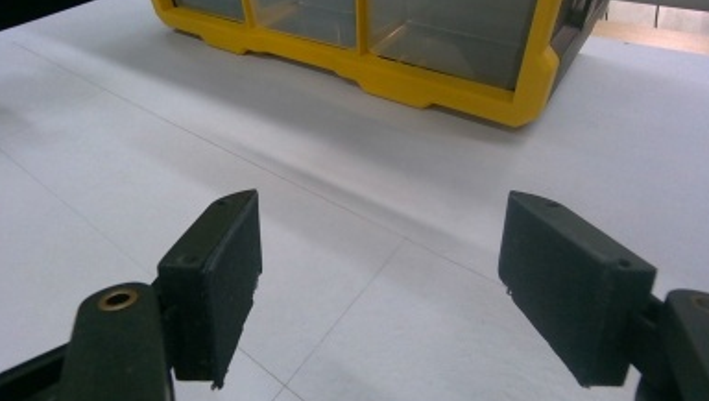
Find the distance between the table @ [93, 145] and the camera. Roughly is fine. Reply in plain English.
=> 29 cm from the camera.
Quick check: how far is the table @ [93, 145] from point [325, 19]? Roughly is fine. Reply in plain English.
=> Best guess: 20 cm.
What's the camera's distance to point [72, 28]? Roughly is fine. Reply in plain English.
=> Its depth is about 45 cm.
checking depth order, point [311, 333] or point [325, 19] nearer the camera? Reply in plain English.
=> Point [311, 333] is closer to the camera.
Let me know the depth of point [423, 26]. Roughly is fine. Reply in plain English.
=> Close to 27 cm.
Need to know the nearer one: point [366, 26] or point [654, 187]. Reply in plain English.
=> Looks like point [654, 187].
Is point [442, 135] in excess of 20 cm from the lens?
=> yes
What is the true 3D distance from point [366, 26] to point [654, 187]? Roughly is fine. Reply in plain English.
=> My estimate is 21 cm.
